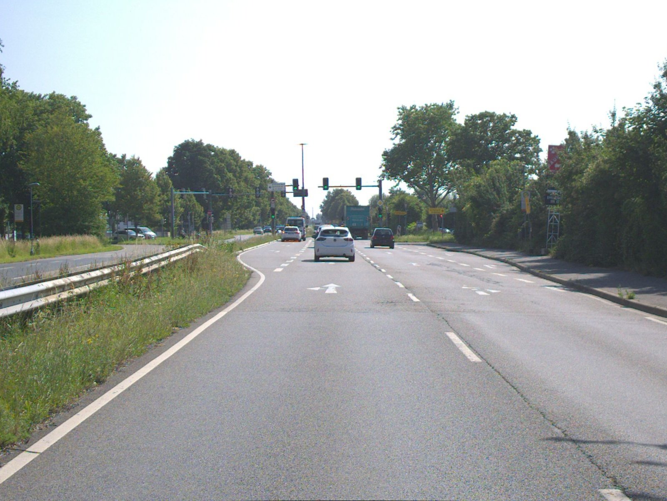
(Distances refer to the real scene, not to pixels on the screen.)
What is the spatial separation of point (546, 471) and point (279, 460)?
5.74ft

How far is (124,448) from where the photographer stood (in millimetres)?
10038

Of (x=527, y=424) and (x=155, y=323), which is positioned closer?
(x=527, y=424)

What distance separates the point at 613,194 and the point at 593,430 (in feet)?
129

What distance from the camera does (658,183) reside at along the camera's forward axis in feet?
133

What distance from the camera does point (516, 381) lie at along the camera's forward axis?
14279mm

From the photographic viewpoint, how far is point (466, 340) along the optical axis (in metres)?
19.2

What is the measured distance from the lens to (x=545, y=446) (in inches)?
395

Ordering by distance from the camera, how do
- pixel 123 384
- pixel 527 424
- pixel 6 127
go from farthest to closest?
pixel 6 127 → pixel 123 384 → pixel 527 424

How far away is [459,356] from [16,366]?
21.1ft

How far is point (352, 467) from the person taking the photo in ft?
29.9

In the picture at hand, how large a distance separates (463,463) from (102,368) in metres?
4.85

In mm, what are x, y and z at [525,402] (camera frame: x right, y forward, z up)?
(1701, 12679, -1341)

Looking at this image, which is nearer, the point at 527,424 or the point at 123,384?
the point at 527,424

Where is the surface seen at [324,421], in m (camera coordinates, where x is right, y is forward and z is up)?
(-0.07, 11.23, -1.33)

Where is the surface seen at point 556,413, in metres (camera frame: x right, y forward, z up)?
(1.85, 11.85, -1.34)

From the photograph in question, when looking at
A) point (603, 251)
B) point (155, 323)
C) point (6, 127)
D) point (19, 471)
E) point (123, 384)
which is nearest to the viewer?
point (19, 471)

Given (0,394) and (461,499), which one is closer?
(461,499)

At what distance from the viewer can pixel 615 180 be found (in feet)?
161

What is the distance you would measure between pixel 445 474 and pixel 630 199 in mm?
40006

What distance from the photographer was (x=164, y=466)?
911cm

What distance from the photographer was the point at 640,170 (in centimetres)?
4121

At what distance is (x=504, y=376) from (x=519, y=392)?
139 cm
